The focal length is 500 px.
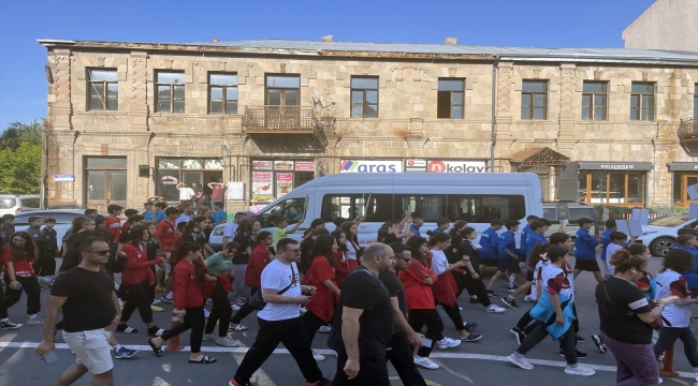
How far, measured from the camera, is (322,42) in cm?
2706

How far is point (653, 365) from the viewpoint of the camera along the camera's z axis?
4242mm

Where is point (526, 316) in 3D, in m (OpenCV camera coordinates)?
(2.35, 1.64, 6.62)

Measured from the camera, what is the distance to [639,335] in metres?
4.22

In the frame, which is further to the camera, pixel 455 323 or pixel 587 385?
pixel 455 323

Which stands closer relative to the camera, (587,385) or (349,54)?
(587,385)

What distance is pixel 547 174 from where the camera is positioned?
901 inches

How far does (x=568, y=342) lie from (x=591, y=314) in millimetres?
3155

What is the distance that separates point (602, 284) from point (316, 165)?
18.7 metres

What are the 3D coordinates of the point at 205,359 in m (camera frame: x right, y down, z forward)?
(-1.68, 1.96, 5.86)

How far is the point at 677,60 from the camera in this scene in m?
23.4

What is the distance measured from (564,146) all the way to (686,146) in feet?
19.4

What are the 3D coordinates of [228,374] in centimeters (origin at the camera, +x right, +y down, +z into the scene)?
(-135, 204, 560)

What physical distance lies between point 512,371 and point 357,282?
3.00 metres

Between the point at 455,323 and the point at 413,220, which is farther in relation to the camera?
the point at 413,220

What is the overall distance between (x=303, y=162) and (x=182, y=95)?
6164 millimetres

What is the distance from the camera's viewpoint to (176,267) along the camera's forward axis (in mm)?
5840

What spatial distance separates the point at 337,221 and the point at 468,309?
9.72 ft

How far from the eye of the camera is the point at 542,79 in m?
23.3

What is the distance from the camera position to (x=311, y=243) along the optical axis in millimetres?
7547

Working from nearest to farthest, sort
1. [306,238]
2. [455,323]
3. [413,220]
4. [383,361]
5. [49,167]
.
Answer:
[383,361] < [455,323] < [306,238] < [413,220] < [49,167]

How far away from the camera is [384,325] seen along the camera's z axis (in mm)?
3869

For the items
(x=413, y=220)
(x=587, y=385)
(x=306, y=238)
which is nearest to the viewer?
(x=587, y=385)
